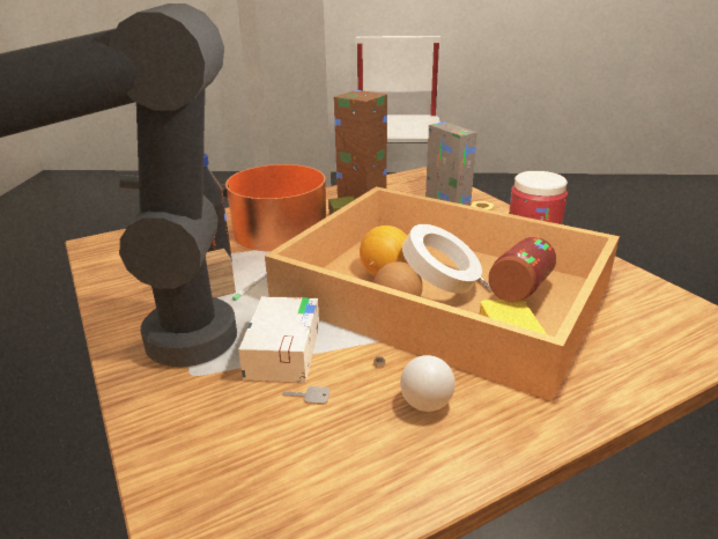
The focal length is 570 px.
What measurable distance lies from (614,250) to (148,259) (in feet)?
2.01

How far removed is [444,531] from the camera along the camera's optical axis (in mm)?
496

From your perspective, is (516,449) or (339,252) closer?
(516,449)

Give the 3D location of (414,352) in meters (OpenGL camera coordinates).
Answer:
(0.068, -0.102, -0.705)

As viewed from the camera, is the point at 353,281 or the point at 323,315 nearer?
the point at 353,281

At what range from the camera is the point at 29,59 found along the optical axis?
0.50m

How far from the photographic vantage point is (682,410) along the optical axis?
2.082ft

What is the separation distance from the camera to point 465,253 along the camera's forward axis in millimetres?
814

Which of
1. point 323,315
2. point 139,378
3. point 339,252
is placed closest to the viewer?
point 139,378

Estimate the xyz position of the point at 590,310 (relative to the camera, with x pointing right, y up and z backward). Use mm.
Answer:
(292, -52, -724)

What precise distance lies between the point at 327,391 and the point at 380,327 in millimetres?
117

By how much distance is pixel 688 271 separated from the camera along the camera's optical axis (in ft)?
8.03

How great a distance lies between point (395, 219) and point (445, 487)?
546mm

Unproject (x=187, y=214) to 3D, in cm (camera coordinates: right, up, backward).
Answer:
(-18.8, 6.0, -62.6)

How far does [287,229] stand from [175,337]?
12.16 inches

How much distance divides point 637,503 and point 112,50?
1513 mm

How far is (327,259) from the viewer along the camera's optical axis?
2.950 feet

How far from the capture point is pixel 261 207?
91.3cm

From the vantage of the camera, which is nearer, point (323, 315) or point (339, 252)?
point (323, 315)

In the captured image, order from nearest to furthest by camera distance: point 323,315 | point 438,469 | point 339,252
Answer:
point 438,469 → point 323,315 → point 339,252

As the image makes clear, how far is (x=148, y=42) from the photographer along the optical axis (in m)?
0.52

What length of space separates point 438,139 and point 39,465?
139.2 centimetres

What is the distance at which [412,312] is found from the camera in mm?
680
